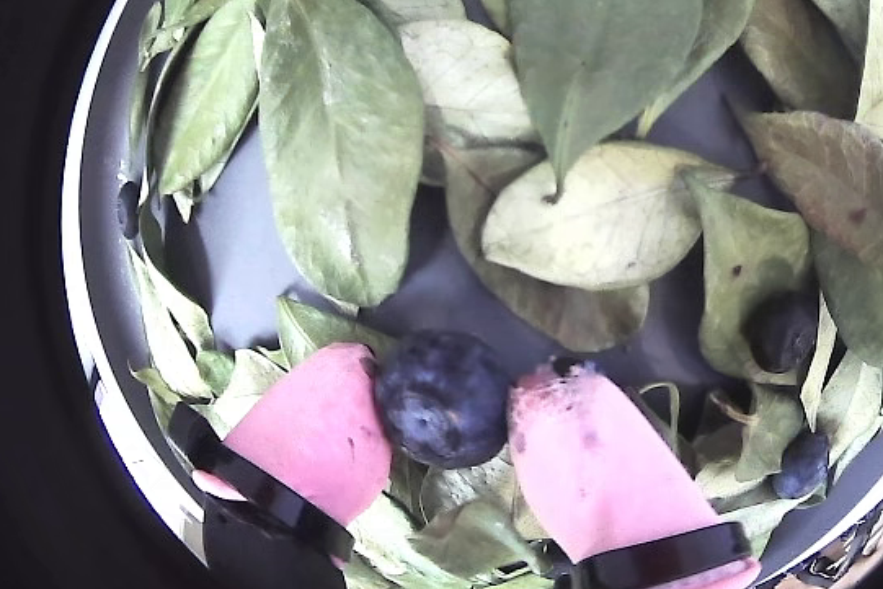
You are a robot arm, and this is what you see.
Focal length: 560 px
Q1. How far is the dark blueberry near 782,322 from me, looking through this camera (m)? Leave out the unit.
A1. 0.103

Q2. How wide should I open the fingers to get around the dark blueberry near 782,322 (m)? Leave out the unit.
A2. 0.013

